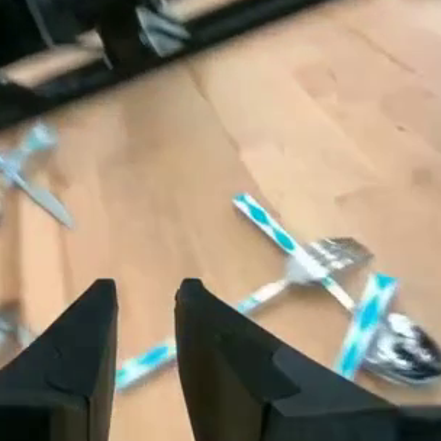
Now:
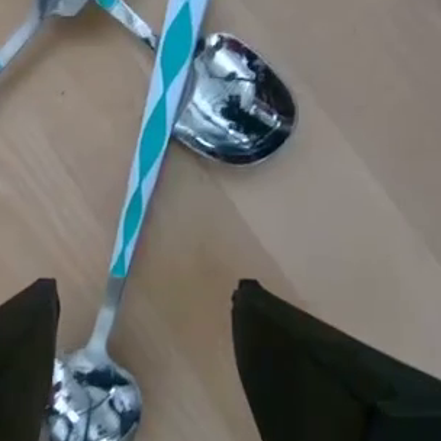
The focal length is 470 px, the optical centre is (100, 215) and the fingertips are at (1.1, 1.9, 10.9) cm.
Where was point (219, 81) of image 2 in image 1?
[393, 336]
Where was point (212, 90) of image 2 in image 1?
[388, 339]
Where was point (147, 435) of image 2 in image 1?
out of view
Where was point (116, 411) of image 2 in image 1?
out of view
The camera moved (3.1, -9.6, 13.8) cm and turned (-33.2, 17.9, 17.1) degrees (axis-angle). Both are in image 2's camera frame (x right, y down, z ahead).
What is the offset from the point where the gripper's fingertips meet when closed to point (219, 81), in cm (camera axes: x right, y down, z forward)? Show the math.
Match in image 1: (393, 336)
Lens distortion: small
With the camera's turn undone = (393, 336) rotated by (33.2, -17.9, -17.1) degrees = (209, -7)
Shift in y = -7 - 81 = -88 px
Pixels from centre = -7 - 215 = -222 px
Depth = (focal length × move down - pixels from centre × move ahead) / shift = (470 × (-9.6) - (-222) × 13.8) / (-88) = (-4512 - (-3063.6)) / (-88) = -1448.4 / (-88) = 16.5 cm
Right of the camera = (x - centre x) × depth / focal length = (219 - 100) × 16.5 / 470 = 4.2 cm
Down from the camera = (y - centre y) × depth / focal length = (81 - 215) × 16.5 / 470 = -4.7 cm
From the fingertips = (right, down, depth) - fingertips = (4.2, -4.7, 16.5) - (1.1, 1.9, 10.9) = (3.1, -6.6, 5.6) cm
Would the fingertips close on that exact spot? no
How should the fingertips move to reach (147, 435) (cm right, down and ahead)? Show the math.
Match in image 1: out of view, so can't triangulate
Estimated depth ≈ 17.6 cm
Right of the camera = (x - centre x) × depth / focal length = (147 - 100) × 17.6 / 470 = 1.8 cm
Down from the camera = (y - centre y) × depth / focal length = (435 - 215) × 17.6 / 470 = 8.2 cm
From the fingertips = (right, down, depth) - fingertips = (1.8, 8.2, 17.6) - (1.1, 1.9, 10.9) = (0.7, 6.3, 6.7) cm
Would the fingertips close on that exact spot? no
